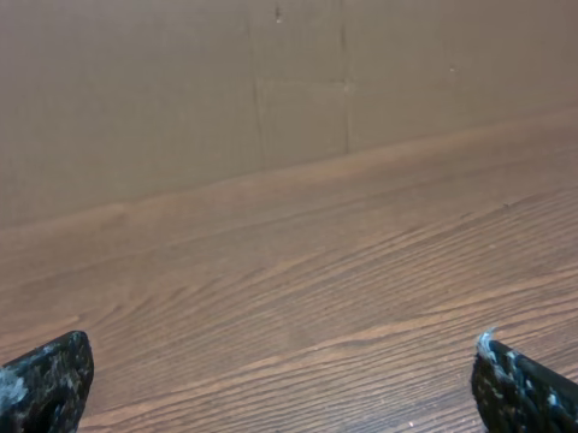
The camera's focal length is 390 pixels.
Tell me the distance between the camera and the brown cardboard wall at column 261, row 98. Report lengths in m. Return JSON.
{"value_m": 0.594}
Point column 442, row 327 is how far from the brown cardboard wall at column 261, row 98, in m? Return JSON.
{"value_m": 0.421}
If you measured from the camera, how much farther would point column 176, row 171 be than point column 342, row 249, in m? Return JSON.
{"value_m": 0.179}
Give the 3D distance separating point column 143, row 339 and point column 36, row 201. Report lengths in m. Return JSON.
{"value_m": 0.353}
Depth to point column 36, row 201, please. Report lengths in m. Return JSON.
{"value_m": 0.562}
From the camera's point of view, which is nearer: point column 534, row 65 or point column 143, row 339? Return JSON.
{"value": "point column 143, row 339"}
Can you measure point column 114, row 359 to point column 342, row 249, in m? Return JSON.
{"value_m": 0.241}
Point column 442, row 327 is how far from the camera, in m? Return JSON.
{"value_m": 0.316}
